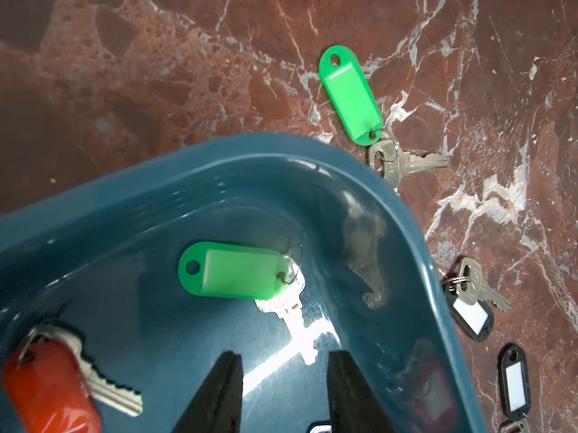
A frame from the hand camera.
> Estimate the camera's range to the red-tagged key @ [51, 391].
about 0.107 m
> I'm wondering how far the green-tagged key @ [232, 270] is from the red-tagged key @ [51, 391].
about 0.078 m
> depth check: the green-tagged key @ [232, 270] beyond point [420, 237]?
yes
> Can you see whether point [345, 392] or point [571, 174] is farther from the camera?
point [571, 174]
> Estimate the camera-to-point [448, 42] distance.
about 0.159 m
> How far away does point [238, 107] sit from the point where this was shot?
about 0.127 m
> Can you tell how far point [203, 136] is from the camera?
about 0.124 m
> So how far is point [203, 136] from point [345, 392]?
about 0.104 m
